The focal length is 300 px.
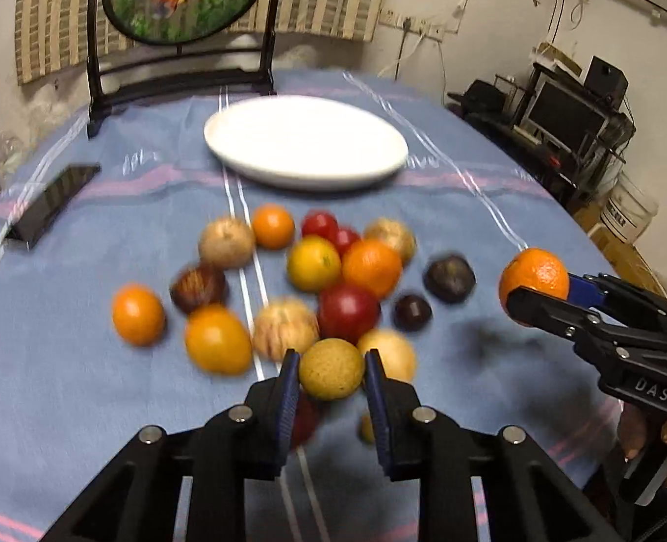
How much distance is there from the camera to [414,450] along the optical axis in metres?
0.07

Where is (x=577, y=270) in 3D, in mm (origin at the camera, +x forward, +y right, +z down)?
(314, 336, -4)

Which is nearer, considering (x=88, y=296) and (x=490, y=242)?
(x=88, y=296)

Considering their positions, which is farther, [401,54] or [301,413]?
[401,54]

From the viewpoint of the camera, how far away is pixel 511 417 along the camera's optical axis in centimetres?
17.1

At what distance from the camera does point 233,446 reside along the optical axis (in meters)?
0.06

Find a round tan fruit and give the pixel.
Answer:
(331,369)

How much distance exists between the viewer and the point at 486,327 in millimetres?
226

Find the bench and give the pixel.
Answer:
[61, 401]

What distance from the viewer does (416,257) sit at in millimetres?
267

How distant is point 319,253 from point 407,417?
5.47 inches

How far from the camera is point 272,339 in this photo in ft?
0.54

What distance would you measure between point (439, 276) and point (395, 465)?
18.9 cm

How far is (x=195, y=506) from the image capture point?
41 millimetres

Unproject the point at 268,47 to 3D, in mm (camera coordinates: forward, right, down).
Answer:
(444, -120, -421)

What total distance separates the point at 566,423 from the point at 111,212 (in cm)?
45.9

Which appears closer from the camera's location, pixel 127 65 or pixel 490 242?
pixel 490 242

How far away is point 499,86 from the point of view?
118.5 centimetres

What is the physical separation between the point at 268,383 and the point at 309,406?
0.06 m
